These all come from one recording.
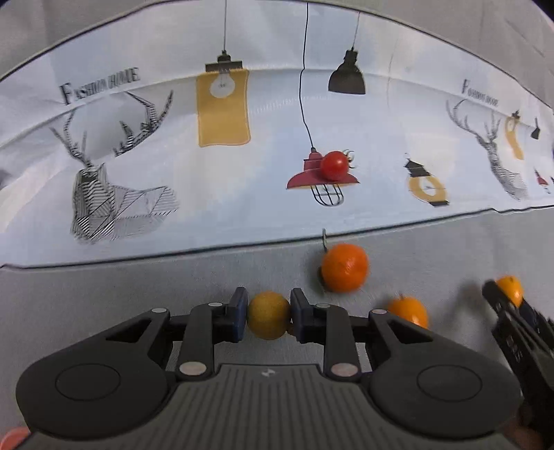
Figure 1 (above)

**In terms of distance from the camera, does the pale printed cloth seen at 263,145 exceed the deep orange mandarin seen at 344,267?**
Yes

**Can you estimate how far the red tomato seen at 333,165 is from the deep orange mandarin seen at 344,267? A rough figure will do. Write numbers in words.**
Five inches

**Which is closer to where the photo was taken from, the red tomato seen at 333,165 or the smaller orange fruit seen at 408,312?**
The smaller orange fruit

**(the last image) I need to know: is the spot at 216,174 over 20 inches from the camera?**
No

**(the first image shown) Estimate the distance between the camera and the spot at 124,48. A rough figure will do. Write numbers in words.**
Seven inches

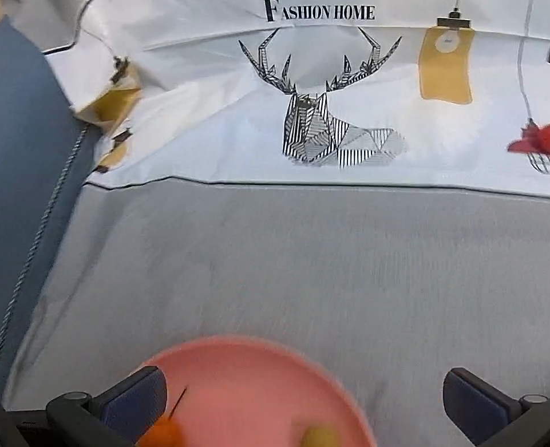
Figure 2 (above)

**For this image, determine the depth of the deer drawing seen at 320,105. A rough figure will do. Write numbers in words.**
Eighteen inches

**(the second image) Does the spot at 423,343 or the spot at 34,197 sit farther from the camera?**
The spot at 34,197

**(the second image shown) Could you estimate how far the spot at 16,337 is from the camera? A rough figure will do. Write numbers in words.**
Thirteen inches

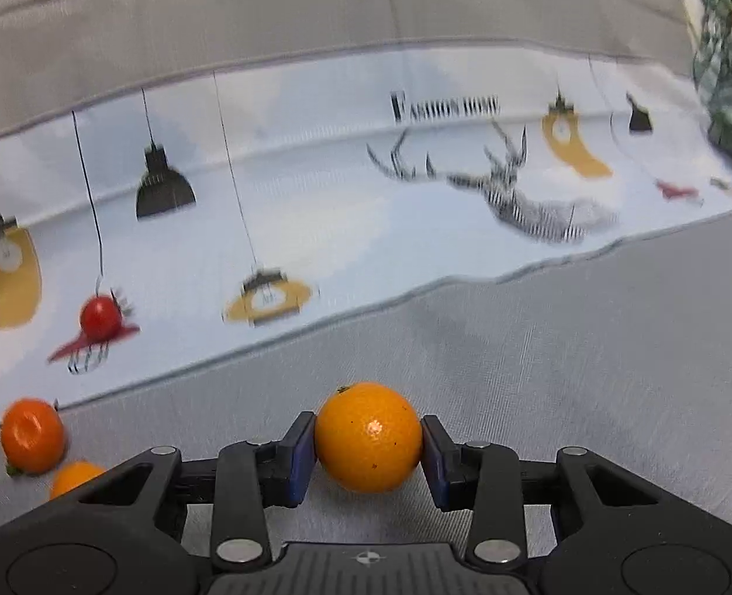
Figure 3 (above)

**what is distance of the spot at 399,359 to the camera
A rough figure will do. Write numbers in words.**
Nine inches

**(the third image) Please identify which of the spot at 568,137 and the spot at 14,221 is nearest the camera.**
The spot at 14,221

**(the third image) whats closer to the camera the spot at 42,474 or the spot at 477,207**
The spot at 42,474

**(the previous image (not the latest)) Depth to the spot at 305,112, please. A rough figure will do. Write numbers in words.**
Seventeen inches

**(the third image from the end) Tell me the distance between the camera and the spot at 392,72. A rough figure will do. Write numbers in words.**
Twelve inches

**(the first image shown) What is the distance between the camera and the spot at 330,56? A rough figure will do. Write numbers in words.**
Eleven inches

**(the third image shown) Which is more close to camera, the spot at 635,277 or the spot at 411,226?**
The spot at 635,277

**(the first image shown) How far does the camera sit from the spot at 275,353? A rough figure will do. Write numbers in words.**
Seven inches

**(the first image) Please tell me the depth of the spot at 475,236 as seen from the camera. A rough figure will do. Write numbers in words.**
Ten inches

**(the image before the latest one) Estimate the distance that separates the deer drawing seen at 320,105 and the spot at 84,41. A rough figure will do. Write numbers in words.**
Eleven inches

